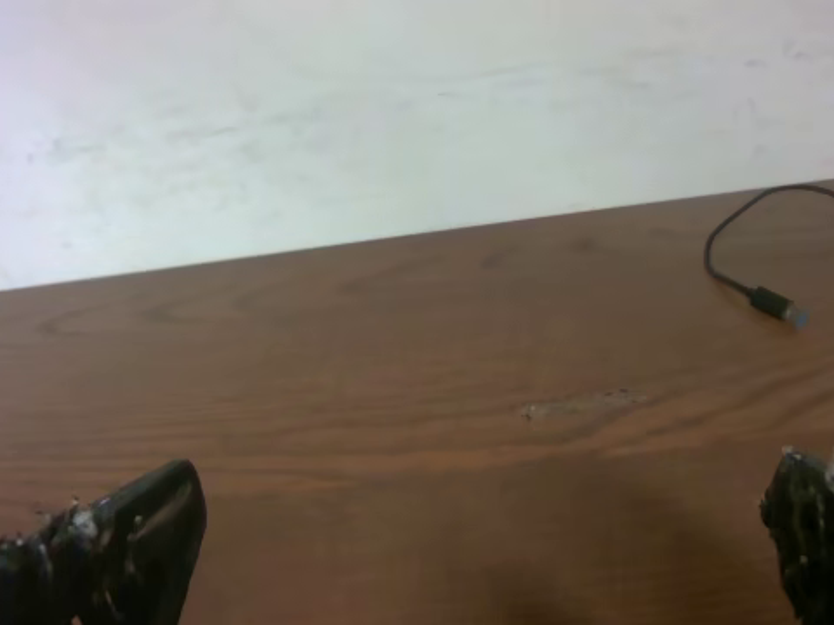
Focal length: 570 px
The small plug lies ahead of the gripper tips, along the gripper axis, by 30.7 centimeters.
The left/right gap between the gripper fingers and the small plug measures 21.5 centimeters to the right.
